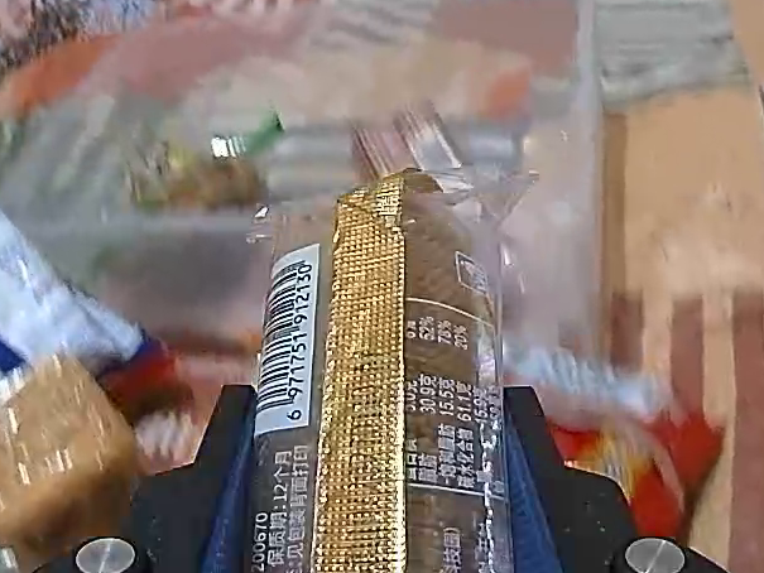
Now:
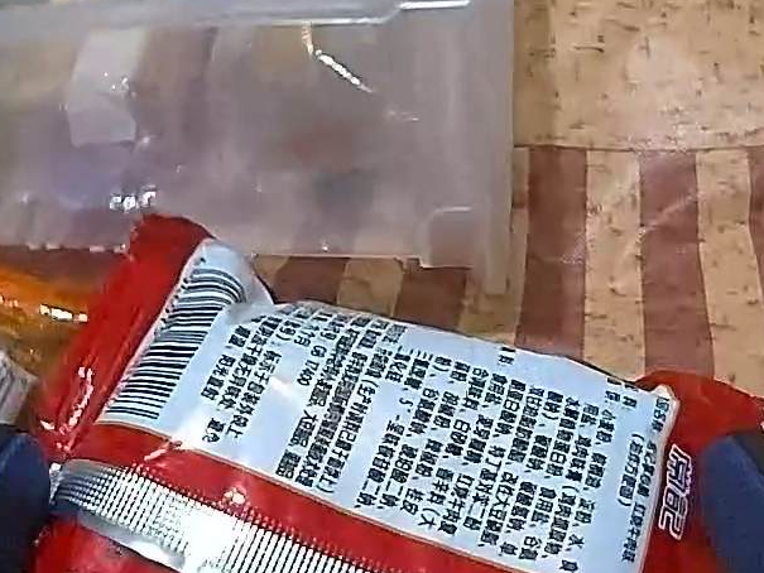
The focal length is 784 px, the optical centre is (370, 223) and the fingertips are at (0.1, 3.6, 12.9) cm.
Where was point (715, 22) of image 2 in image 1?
[718, 215]
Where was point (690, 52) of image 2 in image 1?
[702, 234]
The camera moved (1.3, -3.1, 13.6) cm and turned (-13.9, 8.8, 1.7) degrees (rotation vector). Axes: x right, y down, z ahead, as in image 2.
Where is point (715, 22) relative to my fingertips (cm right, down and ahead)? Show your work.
Same point in image 1: (718, 215)
Lens distortion: too large to triangulate
Estimated depth ≈ 16.8 cm
Right of the camera ≈ 8.2 cm
Down from the camera ≈ -4.8 cm
From the fingertips = (right, down, depth) − fingertips = (8.2, -4.8, 16.8) − (0.1, 3.6, 12.9) = (8.1, -8.4, 3.9) cm
Would the fingertips close on that exact spot? no
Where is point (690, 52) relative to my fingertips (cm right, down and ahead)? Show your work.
Same point in image 1: (702, 234)
Lens distortion: too large to triangulate
Estimated depth ≈ 16.7 cm
Right of the camera ≈ 7.4 cm
Down from the camera ≈ -4.0 cm
From the fingertips = (right, down, depth) − fingertips = (7.4, -4.0, 16.7) − (0.1, 3.6, 12.9) = (7.3, -7.6, 3.8) cm
Would the fingertips close on that exact spot? no
